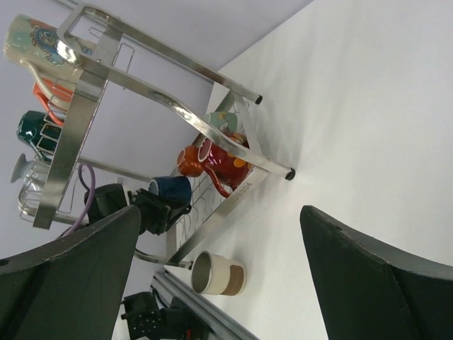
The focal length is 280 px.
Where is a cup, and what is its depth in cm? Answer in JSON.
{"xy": [217, 275], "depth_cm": 48.7}
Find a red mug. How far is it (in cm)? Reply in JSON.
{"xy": [225, 169], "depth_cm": 53.0}
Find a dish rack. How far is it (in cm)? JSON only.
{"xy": [41, 205], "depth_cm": 49.7}
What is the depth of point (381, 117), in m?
0.391
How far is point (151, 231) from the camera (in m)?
0.611
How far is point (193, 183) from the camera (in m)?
0.806
